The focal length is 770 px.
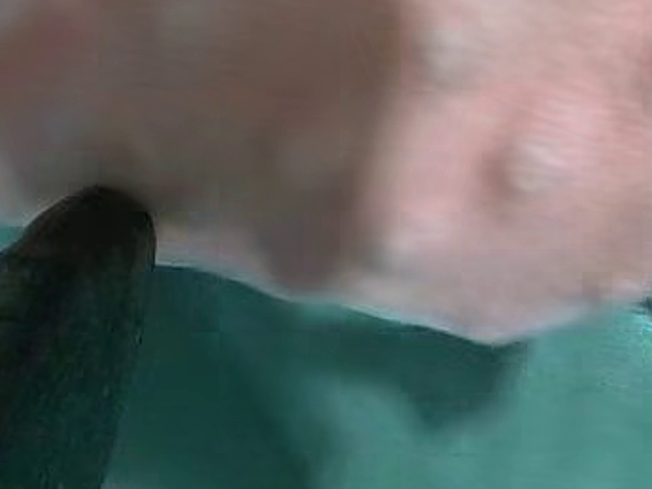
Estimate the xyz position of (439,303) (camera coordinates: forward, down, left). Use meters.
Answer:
(0.091, 0.007, -0.014)

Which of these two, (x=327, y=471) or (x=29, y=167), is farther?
(x=327, y=471)

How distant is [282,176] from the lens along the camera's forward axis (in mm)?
84

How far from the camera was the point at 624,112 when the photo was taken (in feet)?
0.230

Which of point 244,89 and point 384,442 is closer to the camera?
point 244,89

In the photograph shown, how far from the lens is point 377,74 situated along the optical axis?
0.071m

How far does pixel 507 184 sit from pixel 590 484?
0.342 feet

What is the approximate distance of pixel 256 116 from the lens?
0.261 feet

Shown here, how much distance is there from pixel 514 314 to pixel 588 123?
1.12 inches

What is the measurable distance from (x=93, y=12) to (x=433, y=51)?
1.40 inches

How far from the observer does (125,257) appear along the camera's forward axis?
3.24 inches

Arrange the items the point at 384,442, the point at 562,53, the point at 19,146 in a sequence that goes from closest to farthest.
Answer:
the point at 562,53 < the point at 19,146 < the point at 384,442

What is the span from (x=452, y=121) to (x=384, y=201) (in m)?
0.012

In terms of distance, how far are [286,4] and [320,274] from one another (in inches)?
1.35

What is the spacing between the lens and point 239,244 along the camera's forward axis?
96 mm

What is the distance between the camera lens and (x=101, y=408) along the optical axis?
0.274 ft

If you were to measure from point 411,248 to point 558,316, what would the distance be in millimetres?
23

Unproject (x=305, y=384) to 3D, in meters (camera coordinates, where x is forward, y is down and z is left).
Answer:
(0.166, 0.029, 0.004)

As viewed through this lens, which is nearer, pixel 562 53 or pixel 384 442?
pixel 562 53

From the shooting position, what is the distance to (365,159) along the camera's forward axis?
0.077 meters

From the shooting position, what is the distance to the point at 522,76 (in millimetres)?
69

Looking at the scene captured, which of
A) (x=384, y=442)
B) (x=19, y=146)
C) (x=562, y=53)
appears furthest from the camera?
(x=384, y=442)

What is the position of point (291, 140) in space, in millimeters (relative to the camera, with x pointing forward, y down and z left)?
(80, -11, 3)
